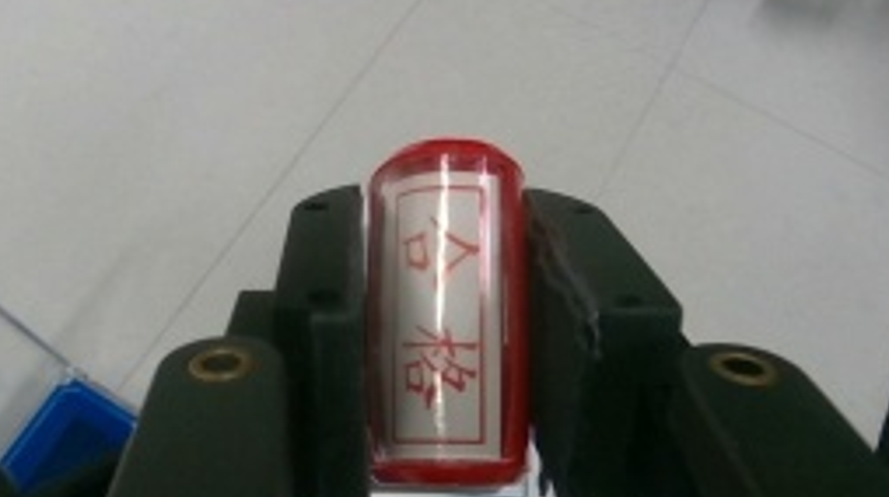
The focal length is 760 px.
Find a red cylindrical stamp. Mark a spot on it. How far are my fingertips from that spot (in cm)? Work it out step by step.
Where the fingertips would meet: pixel (422, 293), depth ≈ 10.8 cm
Red cylindrical stamp: pixel (446, 281), depth ≈ 10.2 cm
Ahead = object depth − fingertip depth = 10.2 − 10.8 = -0.6 cm
Right of the fingertips ≈ 0.3 cm
Down from the fingertips ≈ -0.1 cm
Total distance = √(ahead² + right² + down²) = √((-0.6)² + 0.3² + (-0.1)²) = 0.7 cm
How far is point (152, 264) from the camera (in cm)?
23.1
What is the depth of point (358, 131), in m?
0.255
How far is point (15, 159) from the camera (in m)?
0.242
